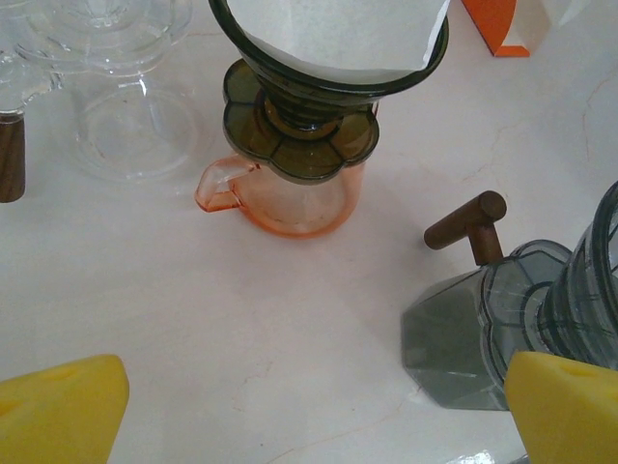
Prompt: How far does the camera sit from the white paper liner seen at x=338, y=29? A rough figure will do. Spell it out.
Response: eight inches

Prompt: Find the distance between the brown handle seen at x=466, y=220 and the camera. A rough figure will do. Spell it out.
Response: nine inches

Prompt: Distance of the dripper seen at x=299, y=87 from the lens? A rough figure will do. Spell it out.
Response: six inches

Prompt: Quick sanity check: pixel x=538, y=246 more than 4 inches out from the camera? (Y/N)
Response: Y

Prompt: For this image, is the camera closer to pixel x=160, y=358 or not, when compared with pixel x=104, y=160? (Y/N)
Response: Y

Prompt: Estimate how far from the lens pixel x=335, y=327 is. A rough figure will do. Spell it out.
Response: eleven inches

Prompt: how far away is pixel x=154, y=192 from the camera in this shot
A rough figure will do. Spell it out.
Response: eleven inches

Prompt: Kindly provide the distance between the brown handle seen at x=466, y=220 and the white paper liner seen at x=338, y=29. A rough figure will do. Spell it out.
Response: five inches

